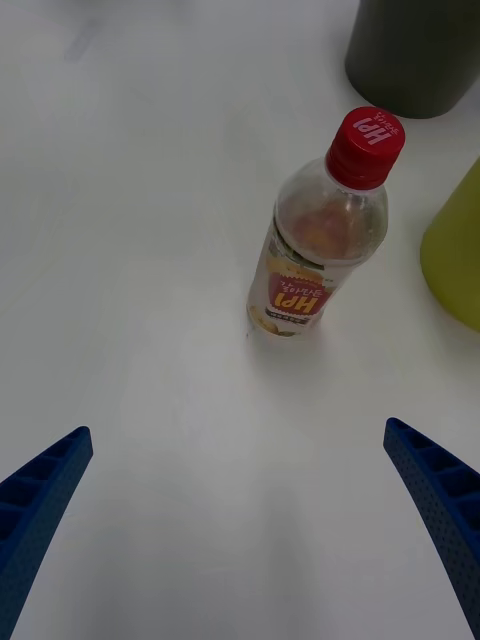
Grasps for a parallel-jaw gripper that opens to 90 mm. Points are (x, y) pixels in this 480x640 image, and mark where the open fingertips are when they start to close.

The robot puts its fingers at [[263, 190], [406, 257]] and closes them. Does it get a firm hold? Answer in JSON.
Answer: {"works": false, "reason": "slips"}

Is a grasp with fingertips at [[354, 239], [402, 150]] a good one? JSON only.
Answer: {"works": true}

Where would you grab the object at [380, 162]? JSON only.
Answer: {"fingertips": [[277, 159], [417, 214]]}

